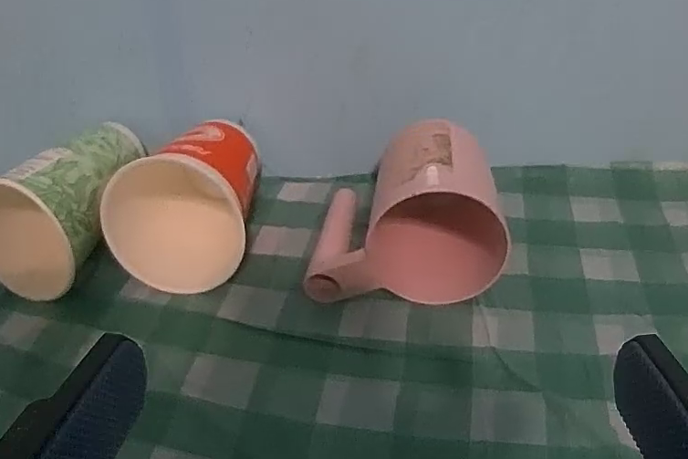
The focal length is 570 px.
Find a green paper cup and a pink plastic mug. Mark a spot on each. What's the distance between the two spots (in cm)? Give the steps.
Green paper cup: at (12, 228), depth ≈ 31.2 cm
Pink plastic mug: at (438, 240), depth ≈ 34.0 cm
Difference across the image ≈ 27.8 cm
Depth difference = 34.0 − 31.2 = 2.8 cm
Total distance = √(difference across the image² + depth difference²) = √(27.8² + 2.8²) = 27.9 cm
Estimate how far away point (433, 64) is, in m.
0.377
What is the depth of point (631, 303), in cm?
29.5
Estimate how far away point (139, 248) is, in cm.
32.1
